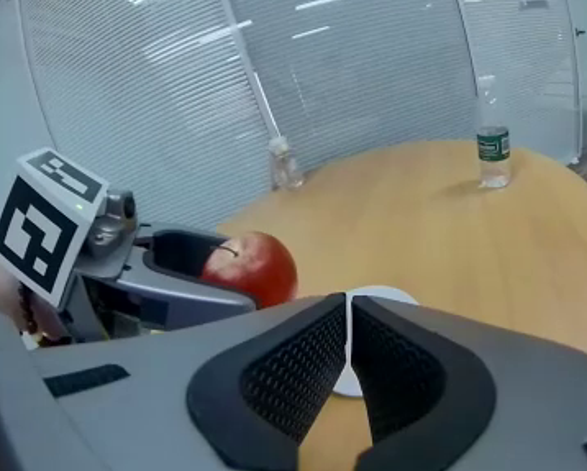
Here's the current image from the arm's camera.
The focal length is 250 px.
Q: For this image, determine the depth of the surface at (548, 73). (in cm) Round it.
A: approx. 79 centimeters
Q: What's the camera's distance to the surface at (299, 156)? (in cm) Round it.
A: approx. 106 centimeters
Q: The apple at (253, 269) or the surface at (395, 209), farther from camera?
A: the surface at (395, 209)
